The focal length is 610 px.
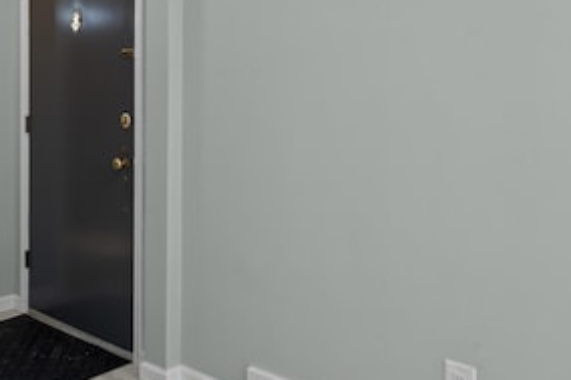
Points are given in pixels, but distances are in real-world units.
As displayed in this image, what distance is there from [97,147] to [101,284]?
0.71 meters

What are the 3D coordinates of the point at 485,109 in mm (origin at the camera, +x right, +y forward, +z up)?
(570, 1931, 246)

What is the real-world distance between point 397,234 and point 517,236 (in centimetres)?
36

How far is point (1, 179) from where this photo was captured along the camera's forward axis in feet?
11.3

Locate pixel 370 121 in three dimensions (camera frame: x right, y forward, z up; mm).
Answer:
(274, 2143, 238)

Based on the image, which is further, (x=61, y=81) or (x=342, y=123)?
(x=61, y=81)

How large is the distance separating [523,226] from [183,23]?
154cm

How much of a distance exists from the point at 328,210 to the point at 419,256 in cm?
35

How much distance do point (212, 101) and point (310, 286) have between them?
85 cm

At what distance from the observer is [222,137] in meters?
2.53

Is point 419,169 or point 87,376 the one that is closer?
point 419,169

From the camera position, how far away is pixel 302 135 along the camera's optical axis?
230 cm

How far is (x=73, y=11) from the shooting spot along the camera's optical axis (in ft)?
10.0

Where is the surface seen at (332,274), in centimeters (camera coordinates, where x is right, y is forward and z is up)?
(15, 229, -29)

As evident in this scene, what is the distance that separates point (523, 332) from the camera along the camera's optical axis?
194 centimetres

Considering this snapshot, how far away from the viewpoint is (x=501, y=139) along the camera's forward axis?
6.28ft

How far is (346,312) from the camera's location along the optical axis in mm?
2268

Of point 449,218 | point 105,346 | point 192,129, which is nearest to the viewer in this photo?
point 449,218

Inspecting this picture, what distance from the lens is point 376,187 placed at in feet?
7.07

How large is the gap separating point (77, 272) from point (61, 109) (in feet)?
2.95

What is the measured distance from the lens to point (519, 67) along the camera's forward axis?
186cm

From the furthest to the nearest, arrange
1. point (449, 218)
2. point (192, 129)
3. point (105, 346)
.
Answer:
point (105, 346) → point (192, 129) → point (449, 218)

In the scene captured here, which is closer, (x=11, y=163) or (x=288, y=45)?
(x=288, y=45)
